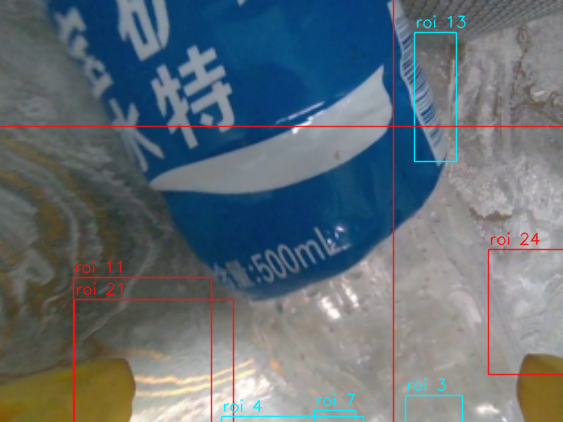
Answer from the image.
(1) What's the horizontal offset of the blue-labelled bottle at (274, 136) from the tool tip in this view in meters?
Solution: left: 0.008 m
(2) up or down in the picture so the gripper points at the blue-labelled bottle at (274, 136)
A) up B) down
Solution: A) up
